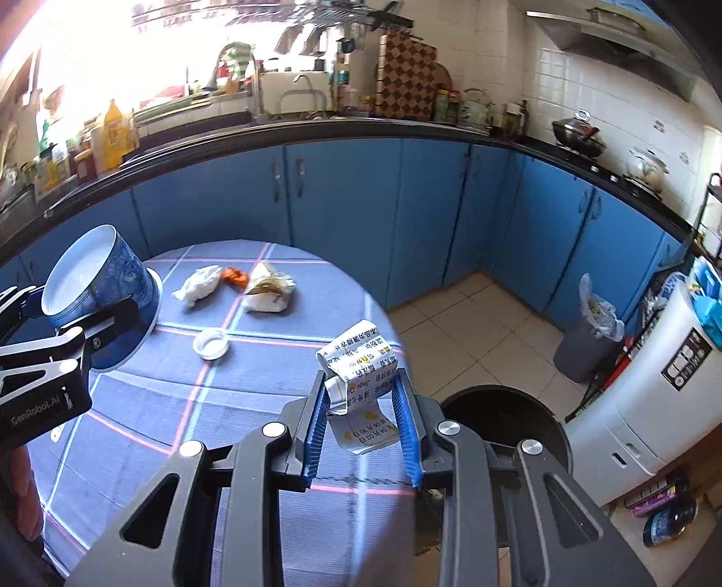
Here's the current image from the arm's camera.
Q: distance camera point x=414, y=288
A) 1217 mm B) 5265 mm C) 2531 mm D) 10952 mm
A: A
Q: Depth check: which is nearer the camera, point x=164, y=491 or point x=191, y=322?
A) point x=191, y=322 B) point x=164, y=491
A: B
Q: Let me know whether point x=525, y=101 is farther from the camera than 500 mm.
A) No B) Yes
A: B
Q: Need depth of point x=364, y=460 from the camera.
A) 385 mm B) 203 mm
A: B
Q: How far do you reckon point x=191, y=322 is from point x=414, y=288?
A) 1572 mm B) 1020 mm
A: B
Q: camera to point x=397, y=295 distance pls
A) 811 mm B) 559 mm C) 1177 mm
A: C
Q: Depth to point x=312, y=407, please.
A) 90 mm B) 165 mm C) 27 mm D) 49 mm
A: A
